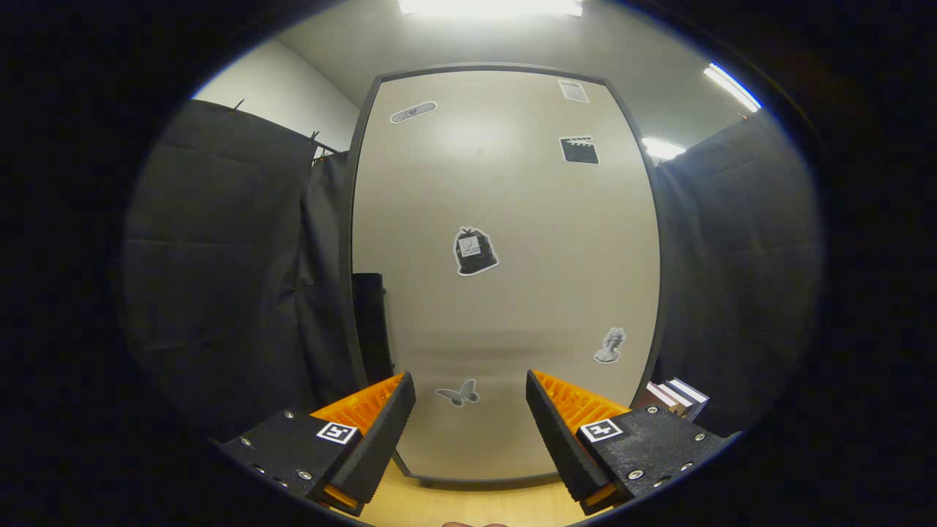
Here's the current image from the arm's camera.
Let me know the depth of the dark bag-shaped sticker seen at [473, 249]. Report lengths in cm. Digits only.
22
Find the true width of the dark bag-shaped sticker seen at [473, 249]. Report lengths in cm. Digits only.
4
